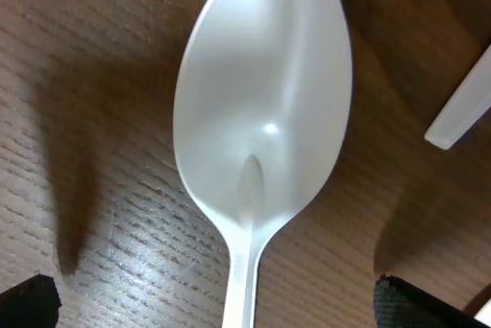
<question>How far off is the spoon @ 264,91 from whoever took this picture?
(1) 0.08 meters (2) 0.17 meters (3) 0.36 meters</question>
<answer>(1) 0.08 meters</answer>
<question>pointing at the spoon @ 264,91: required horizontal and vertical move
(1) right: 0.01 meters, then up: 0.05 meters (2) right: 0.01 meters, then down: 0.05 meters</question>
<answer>(1) right: 0.01 meters, then up: 0.05 meters</answer>
